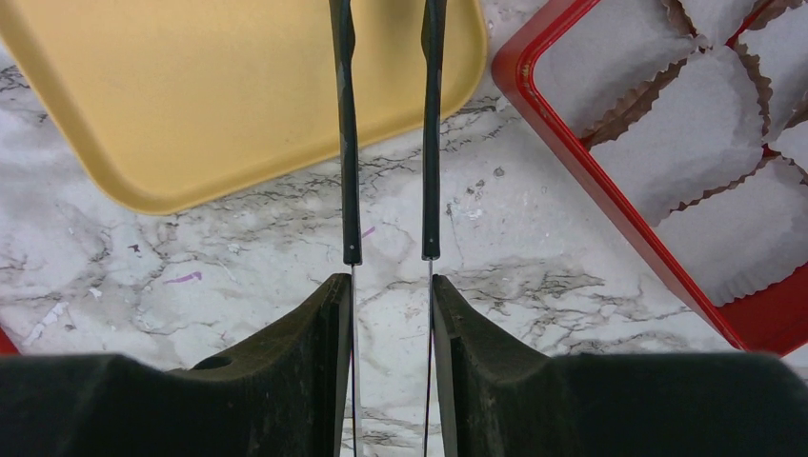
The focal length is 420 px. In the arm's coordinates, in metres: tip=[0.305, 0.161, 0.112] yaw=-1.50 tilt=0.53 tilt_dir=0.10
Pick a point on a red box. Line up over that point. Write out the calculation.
Red box: at (761, 323)
Spot straight below the gripper: (401, 206)
Gap right in the picture ≈ 0.194 m
Gap up in the picture ≈ -0.054 m
Picture right, in the arm's axes = (cos(yaw), sin(yaw)) = (cos(-1.50), sin(-1.50)) = (0.071, -0.997)
Picture up, in the arm's axes = (-sin(yaw), cos(yaw)) = (0.997, 0.071)
Move = gap right * picture right + gap up * picture up = 0.194 * (0.071, -0.997) + (-0.054) * (0.997, 0.071) = (-0.040, -0.197) m
New position = tip + move = (0.305, 0.161) + (-0.040, -0.197) = (0.265, -0.036) m
Length of the move = sqrt((-0.040)^2 + (-0.197)^2) = 0.201 m
Lined up already (within 0.02 m)? 0.201 >= 0.02, so no
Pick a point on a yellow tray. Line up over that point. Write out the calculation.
Yellow tray: at (183, 85)
Spot straight below the gripper: (401, 206)
Gap right in the picture ≈ -0.112 m
Gap up in the picture ≈ 0.069 m
Picture right, in the arm's axes = (cos(yaw), sin(yaw)) = (cos(-1.50), sin(-1.50)) = (0.071, -0.997)
Picture up, in the arm's axes = (-sin(yaw), cos(yaw)) = (0.997, 0.071)
Move = gap right * picture right + gap up * picture up = -0.112 * (0.071, -0.997) + 0.069 * (0.997, 0.071) = (0.061, 0.117) m
New position = tip + move = (0.305, 0.161) + (0.061, 0.117) = (0.366, 0.278) m
Length of the move = sqrt(0.061^2 + 0.117^2) = 0.132 m
Lined up already (within 0.02 m)? 0.132 >= 0.02, so no
